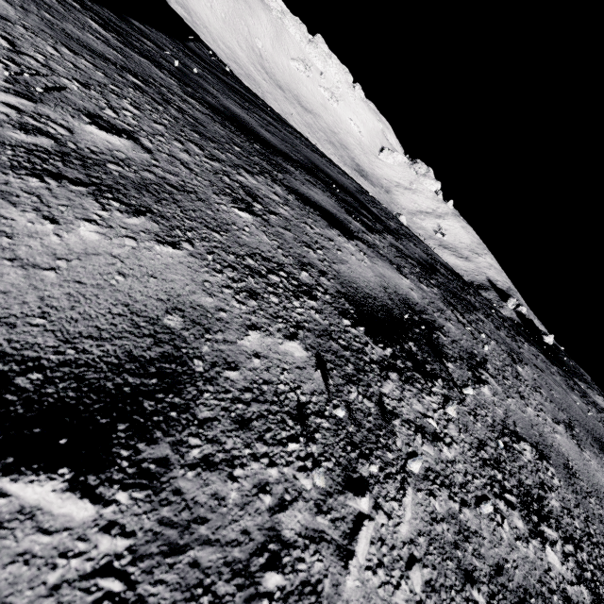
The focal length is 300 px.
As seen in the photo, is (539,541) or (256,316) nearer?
(256,316)

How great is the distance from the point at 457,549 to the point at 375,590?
1.25ft

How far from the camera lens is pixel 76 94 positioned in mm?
1186

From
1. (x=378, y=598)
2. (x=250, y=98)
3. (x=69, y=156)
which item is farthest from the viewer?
(x=250, y=98)

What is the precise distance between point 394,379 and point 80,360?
109 centimetres

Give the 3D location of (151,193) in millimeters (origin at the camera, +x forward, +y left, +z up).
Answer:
(1070, 533, 383)

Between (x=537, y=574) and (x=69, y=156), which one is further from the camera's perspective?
(x=537, y=574)

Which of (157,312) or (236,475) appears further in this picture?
(157,312)

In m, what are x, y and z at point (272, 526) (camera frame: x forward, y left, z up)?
(0.61, 0.06, -0.45)

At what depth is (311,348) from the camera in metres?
1.07

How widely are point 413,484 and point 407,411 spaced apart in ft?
0.94

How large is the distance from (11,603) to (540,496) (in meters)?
1.89

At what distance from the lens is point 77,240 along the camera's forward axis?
76cm

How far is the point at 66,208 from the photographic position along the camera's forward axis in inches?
31.6

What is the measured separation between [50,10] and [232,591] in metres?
2.67

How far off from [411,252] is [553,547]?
9.79ft

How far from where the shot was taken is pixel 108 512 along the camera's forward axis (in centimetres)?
48

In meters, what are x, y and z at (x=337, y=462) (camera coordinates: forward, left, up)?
(0.81, -0.10, -0.43)

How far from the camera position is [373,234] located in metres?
2.95

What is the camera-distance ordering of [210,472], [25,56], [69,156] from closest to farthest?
[210,472]
[69,156]
[25,56]

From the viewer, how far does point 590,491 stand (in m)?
1.89

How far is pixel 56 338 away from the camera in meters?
0.60

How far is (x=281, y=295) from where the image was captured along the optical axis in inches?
45.8
